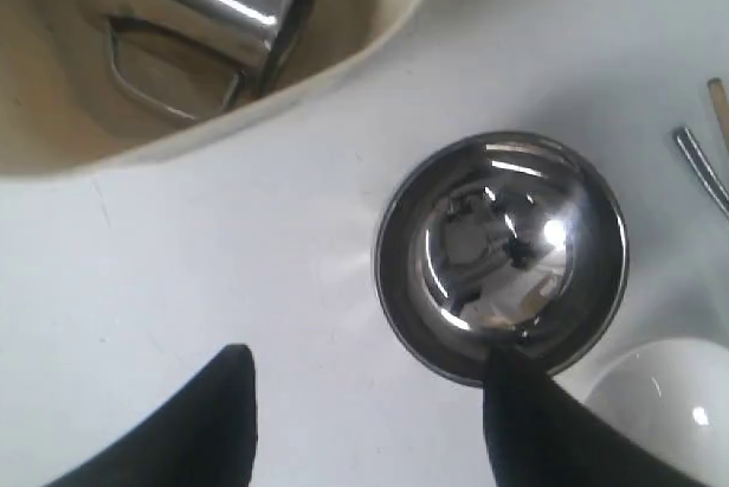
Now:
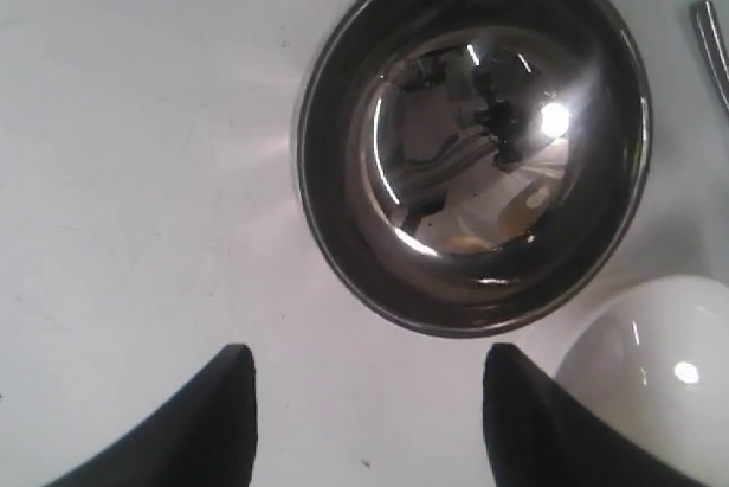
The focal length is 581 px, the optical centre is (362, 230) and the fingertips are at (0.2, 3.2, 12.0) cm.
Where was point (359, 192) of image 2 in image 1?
[418, 290]
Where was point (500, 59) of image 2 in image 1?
[509, 195]
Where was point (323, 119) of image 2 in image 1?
[391, 244]
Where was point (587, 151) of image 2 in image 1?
[580, 253]
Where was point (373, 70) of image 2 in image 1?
[424, 208]
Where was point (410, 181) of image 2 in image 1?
[454, 281]
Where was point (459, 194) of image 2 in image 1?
[491, 288]
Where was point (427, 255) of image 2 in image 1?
[470, 330]
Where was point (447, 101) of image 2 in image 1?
[476, 224]
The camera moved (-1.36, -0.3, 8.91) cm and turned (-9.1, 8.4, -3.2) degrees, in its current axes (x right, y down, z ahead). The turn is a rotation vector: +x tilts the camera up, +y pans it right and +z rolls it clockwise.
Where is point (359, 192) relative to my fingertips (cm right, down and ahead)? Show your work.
Match in image 1: (418, 290)
Lens distortion: small
With the camera's turn undone = (418, 290) rotated by (9.1, -8.4, 3.2) degrees = (332, 198)
Parallax in x = 332 − 359 = -27 px
Pixels from centre = 332 − 362 = -30 px
Depth = (focal length × move right − pixels from centre × move ahead) ÷ parallax = (581 × (-1.36) − (-30) × 8.91) ÷ (-27) = (-790.16 − (-267.3)) ÷ (-27) = -522.86 ÷ (-27) = 19.4 cm
Right of the camera = (x − centre x) × depth ÷ focal length = (359 − 362) × 19.4 ÷ 581 = -0.1 cm
Down from the camera = (y − centre y) × depth ÷ focal length = (192 − 230) × 19.4 ÷ 581 = -1.3 cm
Offset = (right, down, depth) − fingertips = (-0.1, -1.3, 19.4) − (0.2, 3.2, 12.0) = (-0.3, -4.5, 7.4) cm
Between the fingers? no
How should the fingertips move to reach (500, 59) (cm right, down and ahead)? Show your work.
Match in image 1: (509, 195)
Lens distortion: small
With the camera's turn undone = (509, 195) rotated by (9.1, -8.4, 3.2) degrees = (427, 109)
Parallax in x = 427 − 500 = -73 px
Pixels from centre = 427 − 362 = 65 px
Depth = (focal length × move right − pixels from centre × move ahead) ÷ parallax = (581 × (-1.36) − 65 × 8.91) ÷ (-73) = (-790.16 − 579.15) ÷ (-73) = -1369.31 ÷ (-73) = 18.8 cm
Right of the camera = (x − centre x) × depth ÷ focal length = (500 − 362) × 18.8 ÷ 581 = 4.5 cm
Down from the camera = (y − centre y) × depth ÷ focal length = (59 − 230) × 18.8 ÷ 581 = -5.5 cm
Offset = (right, down, depth) − fingertips = (4.5, -5.5, 18.8) − (0.2, 3.2, 12.0) = (4.3, -8.7, 6.8) cm
Between the fingers? no
